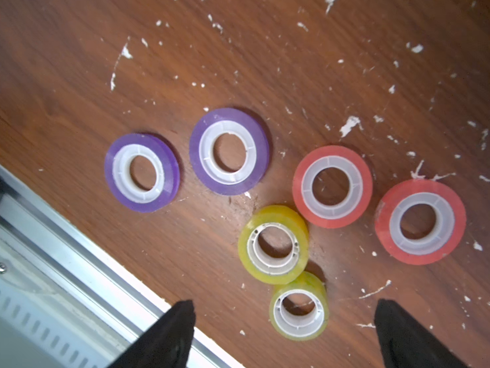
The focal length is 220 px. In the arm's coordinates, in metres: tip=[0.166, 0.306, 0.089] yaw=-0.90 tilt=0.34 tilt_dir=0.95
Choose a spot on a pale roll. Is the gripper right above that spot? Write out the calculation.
Pale roll: pixel (298, 328)
Where the gripper would land: (291, 254)
Error right in the image: about 0.006 m
Error up in the image: about -0.054 m
Image right, in the arm's axes = (cos(yaw), sin(yaw)) = (cos(-0.90), sin(-0.90)) = (0.622, -0.783)
Image up, in the arm's axes = (-sin(yaw), cos(yaw)) = (0.783, 0.622)
Move = error right * image right + error up * image up = 0.006 * (0.622, -0.783) + (-0.054) * (0.783, 0.622) = (-0.039, -0.038) m
Goal = tip + move = (0.166, 0.306) + (-0.039, -0.038) = (0.127, 0.268) m
Length of the move = sqrt((-0.039)^2 + (-0.038)^2) = 0.054 m
Lined up (within 0.02 m)? 0.054 >= 0.02, so no
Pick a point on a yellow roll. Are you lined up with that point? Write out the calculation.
Yellow roll: pixel (245, 249)
Where the gripper would land: (291, 254)
Error right in the image: about -0.032 m
Error up in the image: about 0.003 m
Image right, in the arm's axes = (cos(yaw), sin(yaw)) = (cos(-0.90), sin(-0.90)) = (0.622, -0.783)
Image up, in the arm's axes = (-sin(yaw), cos(yaw)) = (0.783, 0.622)
Move = error right * image right + error up * image up = -0.032 * (0.622, -0.783) + 0.003 * (0.783, 0.622) = (-0.018, 0.027) m
Goal = tip + move = (0.166, 0.306) + (-0.018, 0.027) = (0.148, 0.333) m
Length of the move = sqrt((-0.018)^2 + 0.027^2) = 0.032 m
Lined up (within 0.02 m)? 0.032 >= 0.02, so no
